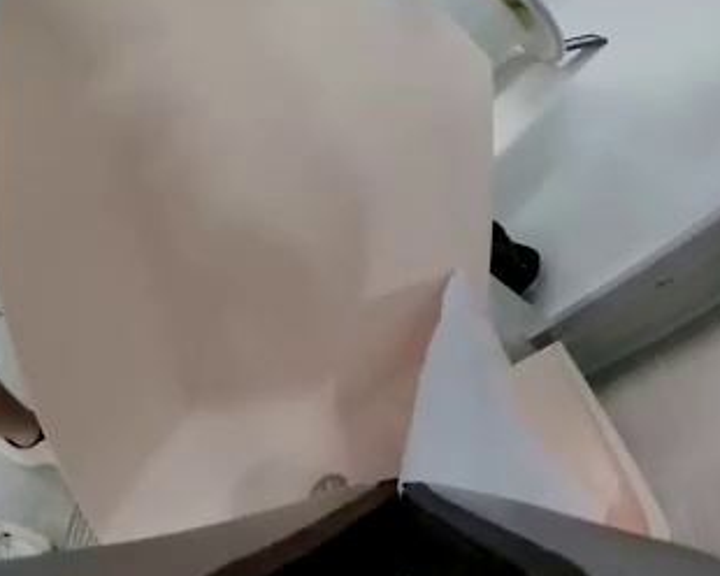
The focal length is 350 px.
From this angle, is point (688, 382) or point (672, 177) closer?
point (688, 382)

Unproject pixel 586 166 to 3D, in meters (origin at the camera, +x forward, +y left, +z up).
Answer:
(0.612, -0.457, 0.258)

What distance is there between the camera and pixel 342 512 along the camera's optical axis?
0.285ft

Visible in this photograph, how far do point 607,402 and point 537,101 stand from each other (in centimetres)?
95.7

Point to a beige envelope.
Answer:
[210, 175]

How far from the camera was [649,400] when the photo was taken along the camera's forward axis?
0.313 meters

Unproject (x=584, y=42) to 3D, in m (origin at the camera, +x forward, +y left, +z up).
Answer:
(0.766, -0.612, 0.714)

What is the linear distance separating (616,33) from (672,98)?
459mm

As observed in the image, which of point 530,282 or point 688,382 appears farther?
point 530,282

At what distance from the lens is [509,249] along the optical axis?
0.511 meters

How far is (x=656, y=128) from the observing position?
477 millimetres

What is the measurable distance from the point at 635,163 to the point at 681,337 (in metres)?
0.357

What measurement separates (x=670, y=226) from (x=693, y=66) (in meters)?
0.401

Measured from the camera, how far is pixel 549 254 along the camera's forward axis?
60.0cm

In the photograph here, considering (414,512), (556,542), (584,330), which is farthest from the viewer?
(584,330)

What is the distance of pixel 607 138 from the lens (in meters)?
0.588

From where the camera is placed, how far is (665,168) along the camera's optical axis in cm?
43.1

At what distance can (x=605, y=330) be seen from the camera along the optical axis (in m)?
0.345
